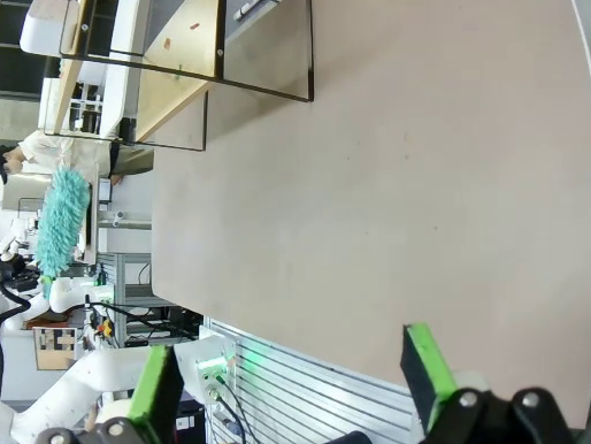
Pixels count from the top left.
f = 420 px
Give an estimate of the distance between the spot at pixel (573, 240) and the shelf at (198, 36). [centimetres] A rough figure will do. 54 cm
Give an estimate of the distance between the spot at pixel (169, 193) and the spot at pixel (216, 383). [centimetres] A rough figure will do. 54 cm
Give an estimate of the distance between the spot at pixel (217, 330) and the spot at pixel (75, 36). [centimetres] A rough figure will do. 92 cm
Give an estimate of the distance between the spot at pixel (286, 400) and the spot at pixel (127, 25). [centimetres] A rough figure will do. 203 cm
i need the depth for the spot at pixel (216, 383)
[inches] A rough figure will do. 41 in
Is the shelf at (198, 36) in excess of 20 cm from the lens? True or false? True
